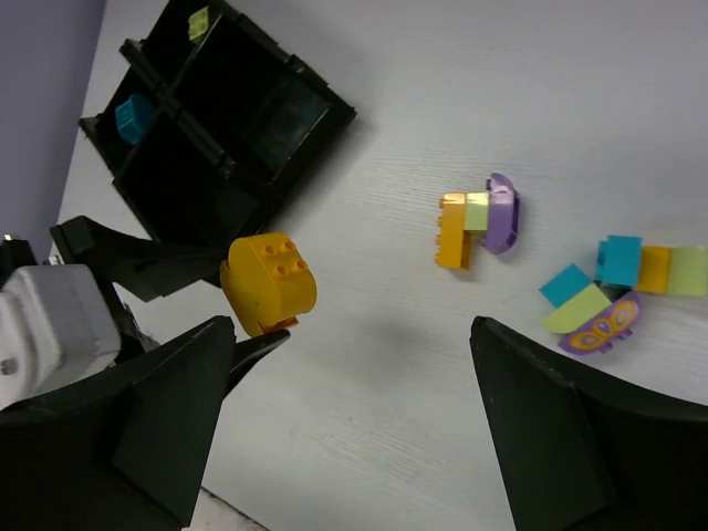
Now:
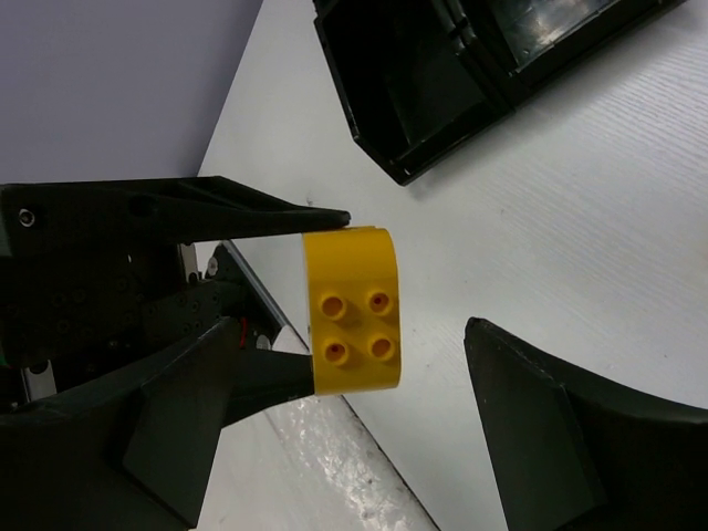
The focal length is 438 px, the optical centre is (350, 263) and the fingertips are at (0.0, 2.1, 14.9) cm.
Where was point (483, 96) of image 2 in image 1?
[258, 202]
